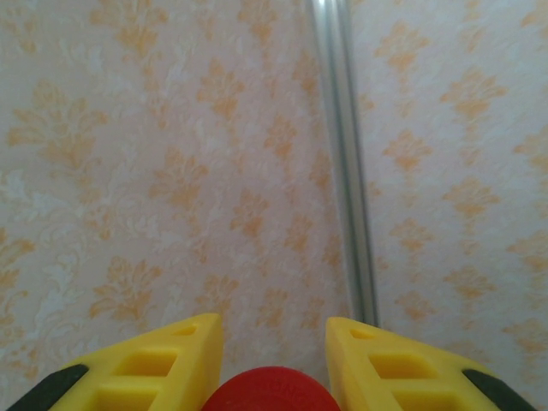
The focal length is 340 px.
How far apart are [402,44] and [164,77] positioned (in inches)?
10.95

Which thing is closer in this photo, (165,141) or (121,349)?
(121,349)

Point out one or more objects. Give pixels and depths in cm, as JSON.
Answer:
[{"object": "red-capped bottle", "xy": [272, 393], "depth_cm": 7.1}]

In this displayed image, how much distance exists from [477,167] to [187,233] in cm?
33.2

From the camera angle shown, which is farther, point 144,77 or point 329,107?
point 329,107

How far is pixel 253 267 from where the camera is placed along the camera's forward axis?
0.360 m

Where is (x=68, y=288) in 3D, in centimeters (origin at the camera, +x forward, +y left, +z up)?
(22.1, 13.3, -5.5)

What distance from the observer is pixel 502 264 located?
1.346 feet

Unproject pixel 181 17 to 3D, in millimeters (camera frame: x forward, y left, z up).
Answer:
(270, 71, 152)

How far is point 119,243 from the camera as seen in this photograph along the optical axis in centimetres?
24.5

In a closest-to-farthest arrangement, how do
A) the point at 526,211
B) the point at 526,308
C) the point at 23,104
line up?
the point at 23,104 < the point at 526,211 < the point at 526,308

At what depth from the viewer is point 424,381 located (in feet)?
0.192

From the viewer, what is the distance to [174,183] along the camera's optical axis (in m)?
0.277

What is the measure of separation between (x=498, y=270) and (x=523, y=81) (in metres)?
0.223

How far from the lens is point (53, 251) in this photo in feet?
0.699

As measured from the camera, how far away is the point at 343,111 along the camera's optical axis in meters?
0.442

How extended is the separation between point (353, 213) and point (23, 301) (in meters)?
0.391

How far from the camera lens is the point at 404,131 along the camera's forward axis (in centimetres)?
42.2
